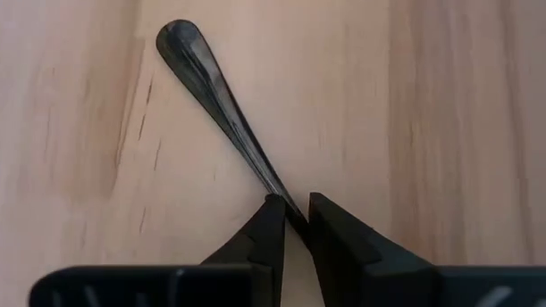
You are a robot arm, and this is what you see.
Prompt: Could you estimate how far the spot at (203, 16) is from the camera? In centimeters, please. No need to be exact. Digits only.
Response: 10

Prompt: Could you estimate how far the spot at (113, 196) is from the camera? In centimeters, please. No need to be exact. Digits only.
Response: 9

Prompt: Could you estimate how far the spot at (235, 96) is from the camera? In centimeters, please. No need to be exact. Digits only.
Response: 10

Prompt: Could you estimate how far the spot at (210, 185) is from the camera? In centimeters, please. No need to be exact. Digits only.
Response: 9

Prompt: Could you estimate how far the spot at (95, 43) is from the camera? In centimeters, please. No need to be exact. Digits only.
Response: 10

Prompt: Could you estimate how far the spot at (324, 56) is from the camera? In centimeters, please. No need to be exact. Digits only.
Response: 10

Prompt: please estimate depth for the spot at (135, 131)
In centimeters, please. No need to be exact. Digits only.
Response: 10

